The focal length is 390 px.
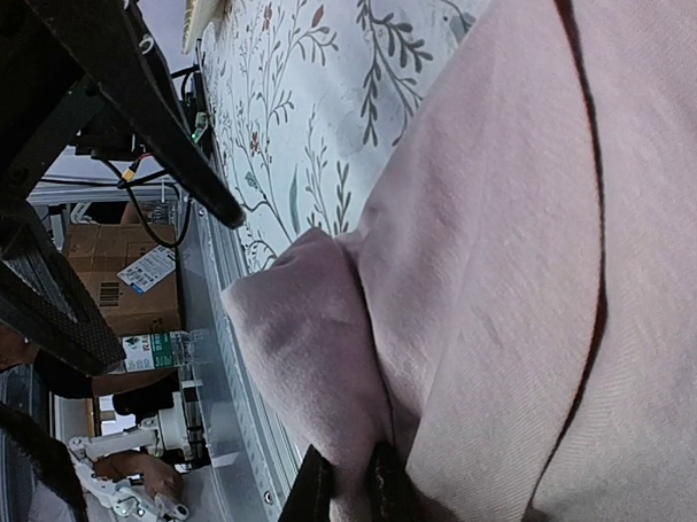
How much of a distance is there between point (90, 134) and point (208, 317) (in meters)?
0.23

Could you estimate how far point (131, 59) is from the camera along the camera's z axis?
63mm

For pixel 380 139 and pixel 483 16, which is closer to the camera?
pixel 483 16

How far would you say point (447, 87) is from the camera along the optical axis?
72 mm

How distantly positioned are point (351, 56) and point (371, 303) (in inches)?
3.11

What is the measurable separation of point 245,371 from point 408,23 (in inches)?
9.40

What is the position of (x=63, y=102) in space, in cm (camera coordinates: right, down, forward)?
(-9.0, -5.0, 9.3)

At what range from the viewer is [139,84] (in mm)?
64

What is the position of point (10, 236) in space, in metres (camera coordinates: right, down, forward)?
(-0.106, -0.007, 0.091)

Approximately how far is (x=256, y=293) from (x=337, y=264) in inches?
0.88

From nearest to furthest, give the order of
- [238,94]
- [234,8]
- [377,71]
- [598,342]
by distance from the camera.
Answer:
[598,342] → [377,71] → [238,94] → [234,8]

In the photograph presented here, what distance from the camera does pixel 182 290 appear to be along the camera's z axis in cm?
72.8

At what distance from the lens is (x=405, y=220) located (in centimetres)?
8.7

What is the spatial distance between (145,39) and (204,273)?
1.062 ft

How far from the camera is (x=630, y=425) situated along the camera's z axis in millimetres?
37

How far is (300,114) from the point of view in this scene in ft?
0.51

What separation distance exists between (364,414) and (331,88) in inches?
4.13

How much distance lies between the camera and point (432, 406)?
0.07m

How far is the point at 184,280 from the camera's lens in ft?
2.17

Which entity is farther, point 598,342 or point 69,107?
point 69,107

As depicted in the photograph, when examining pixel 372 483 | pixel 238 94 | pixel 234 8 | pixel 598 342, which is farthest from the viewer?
pixel 234 8

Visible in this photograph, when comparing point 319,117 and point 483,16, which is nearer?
point 483,16

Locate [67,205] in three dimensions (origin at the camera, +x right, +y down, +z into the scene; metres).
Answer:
(-0.637, -0.123, 0.722)
